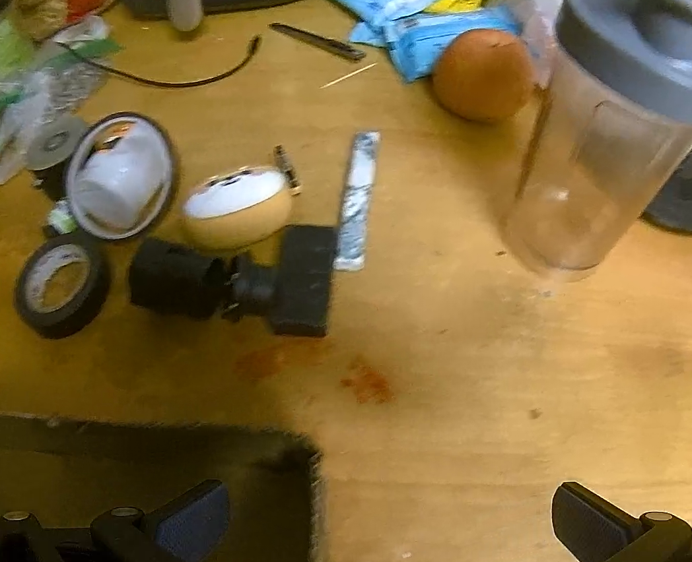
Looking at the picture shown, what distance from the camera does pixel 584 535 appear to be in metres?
0.10

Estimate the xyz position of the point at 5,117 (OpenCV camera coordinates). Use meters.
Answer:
(-0.330, -0.173, 0.379)

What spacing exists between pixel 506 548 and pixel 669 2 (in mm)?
262

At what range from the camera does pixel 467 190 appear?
1.116ft

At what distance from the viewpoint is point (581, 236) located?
26.0 cm

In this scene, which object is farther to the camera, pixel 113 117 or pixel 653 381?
pixel 113 117

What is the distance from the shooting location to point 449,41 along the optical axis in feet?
1.29

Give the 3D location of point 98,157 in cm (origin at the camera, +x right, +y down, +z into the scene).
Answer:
(-16.6, -8.8, 29.7)

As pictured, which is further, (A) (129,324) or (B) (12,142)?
(B) (12,142)

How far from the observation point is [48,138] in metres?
0.34

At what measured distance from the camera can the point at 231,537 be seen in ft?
0.72

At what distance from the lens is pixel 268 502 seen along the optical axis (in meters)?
0.23

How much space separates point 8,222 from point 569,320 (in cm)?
43.5

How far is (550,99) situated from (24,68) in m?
0.53

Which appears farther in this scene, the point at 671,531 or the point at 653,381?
the point at 653,381

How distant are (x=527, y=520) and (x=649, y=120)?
0.677 feet

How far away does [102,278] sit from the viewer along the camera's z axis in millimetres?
294

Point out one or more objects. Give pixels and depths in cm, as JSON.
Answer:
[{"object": "orange fruit", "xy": [483, 76], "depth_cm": 33.9}, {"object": "cardboard box", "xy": [108, 442], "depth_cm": 20.9}]
